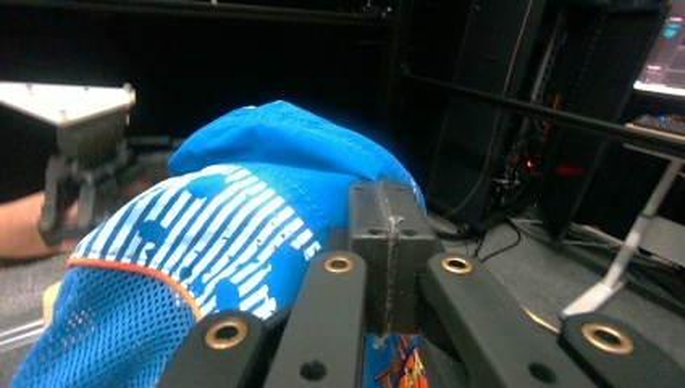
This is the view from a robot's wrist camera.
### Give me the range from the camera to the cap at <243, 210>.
~0.10 meters.

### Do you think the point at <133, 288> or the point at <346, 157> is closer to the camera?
The point at <133, 288>.

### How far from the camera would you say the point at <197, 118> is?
~1.26 meters.

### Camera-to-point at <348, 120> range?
~1.61 meters.

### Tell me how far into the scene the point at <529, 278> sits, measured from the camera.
~1.58 meters.

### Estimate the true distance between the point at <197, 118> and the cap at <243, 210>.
~1.29 meters.

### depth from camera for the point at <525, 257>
~1.72 meters.

